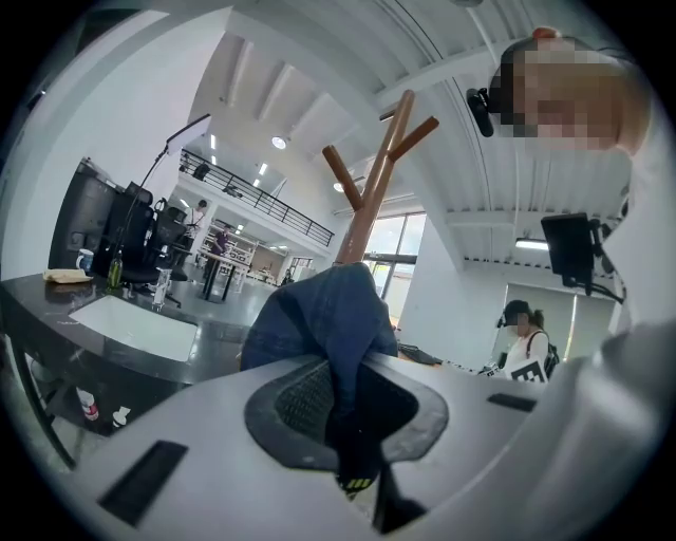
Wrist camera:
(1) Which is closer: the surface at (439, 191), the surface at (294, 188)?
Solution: Closer: the surface at (439, 191)
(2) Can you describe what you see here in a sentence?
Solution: A fisheye view shows a gripper by a dark cloth and a wooden post with pegs, in a large white room with a black table and several people.
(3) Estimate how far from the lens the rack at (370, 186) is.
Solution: Roughly 0.7 ft from the viewpoint.
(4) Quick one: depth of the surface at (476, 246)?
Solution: Maybe 8.8 ft.
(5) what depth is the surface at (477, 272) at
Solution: The camera is 10.0 ft from the surface at (477, 272).
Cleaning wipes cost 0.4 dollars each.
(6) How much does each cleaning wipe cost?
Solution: 0.4 dollars
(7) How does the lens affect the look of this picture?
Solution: The view is a wide, circular fisheye with bent lines and dark corners.
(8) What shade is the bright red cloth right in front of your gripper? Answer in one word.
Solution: Blue
